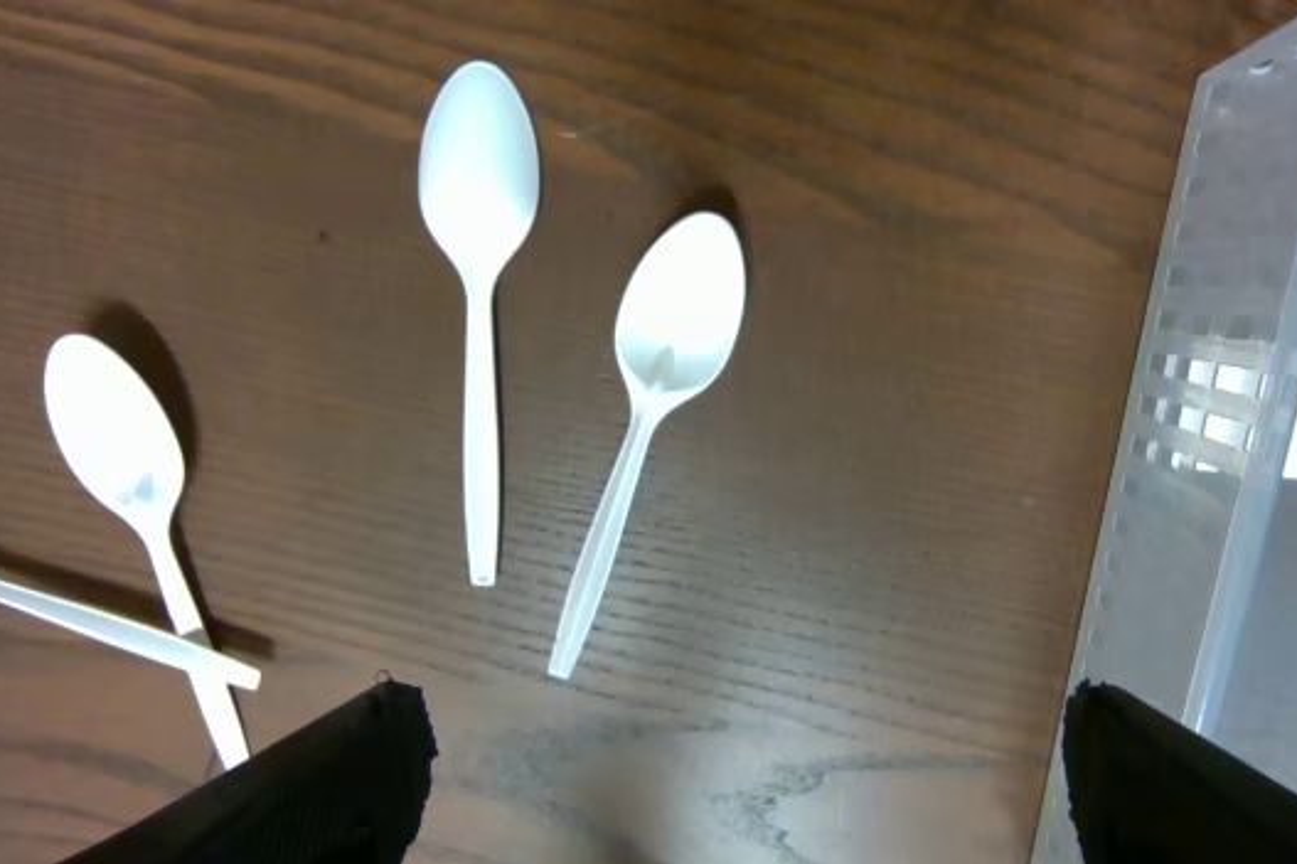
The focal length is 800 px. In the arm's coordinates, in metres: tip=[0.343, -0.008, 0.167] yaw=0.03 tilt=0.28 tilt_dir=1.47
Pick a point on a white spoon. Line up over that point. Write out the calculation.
White spoon: pixel (111, 429)
Where the gripper would land: (717, 451)
Gap right in the image ≈ -0.195 m
Gap up in the image ≈ 0.008 m
Image right, in the arm's axes = (cos(yaw), sin(yaw)) = (cos(0.03), sin(0.03)) = (1.000, 0.030)
Image up, in the arm's axes = (-sin(yaw), cos(yaw)) = (-0.030, 1.000)
Move = gap right · image right + gap up · image up = -0.195 · (1.000, 0.030) + 0.008 · (-0.030, 1.000) = (-0.195, 0.002) m
Target = tip + move = (0.343, -0.008) + (-0.195, 0.002) = (0.148, -0.006) m
Length of the move = √((-0.195)² + 0.002²) = 0.195 m
Already lined up (within 0.02 m)? 0.195 ≥ 0.02, so no
